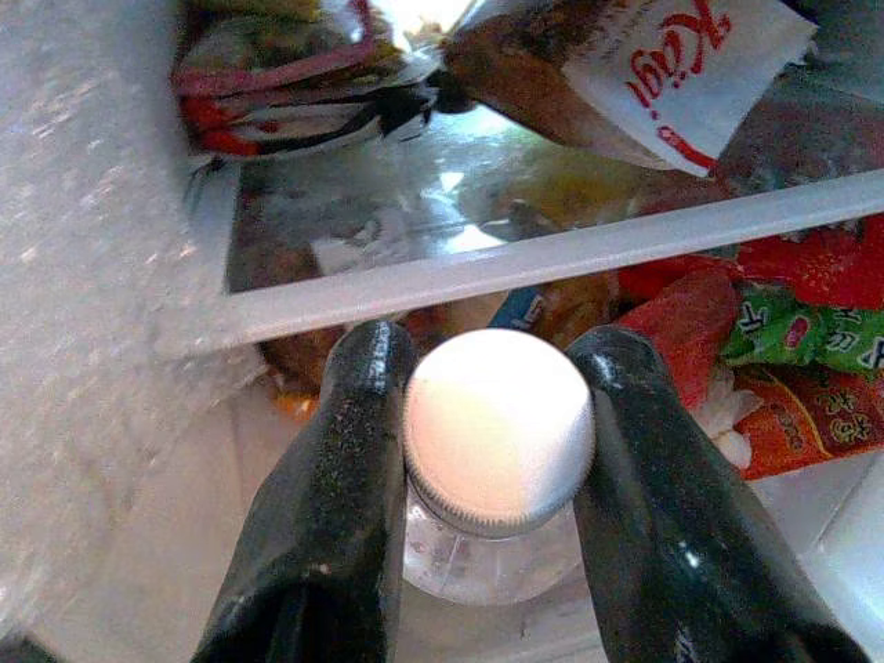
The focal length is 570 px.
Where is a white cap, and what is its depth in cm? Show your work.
Position in the image: (499, 404)
Endpoints: (498, 330), (498, 536)
Apparent span = 536 - 330 = 206 px
True span ≈ 3.0 cm
Depth = focal length · true span / apparent span = 570 · 3.0 / 206 = 8.3 cm
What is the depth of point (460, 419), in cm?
7.9
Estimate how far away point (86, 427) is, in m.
0.186
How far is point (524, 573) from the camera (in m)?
0.099
